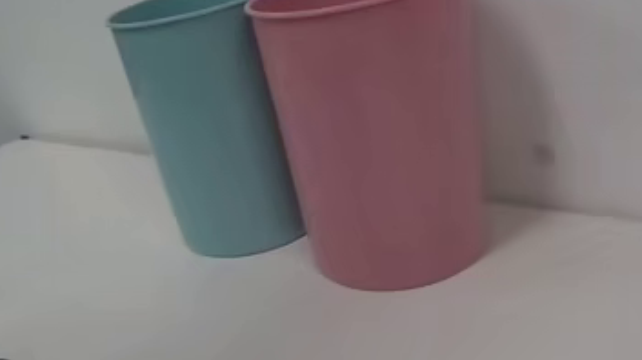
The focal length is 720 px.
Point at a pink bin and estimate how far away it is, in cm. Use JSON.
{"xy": [375, 100], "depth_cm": 48.3}
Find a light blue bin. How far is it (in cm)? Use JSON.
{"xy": [197, 77], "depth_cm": 57.6}
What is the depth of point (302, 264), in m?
0.618
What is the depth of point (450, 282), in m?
0.548
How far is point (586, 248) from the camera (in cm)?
54.8
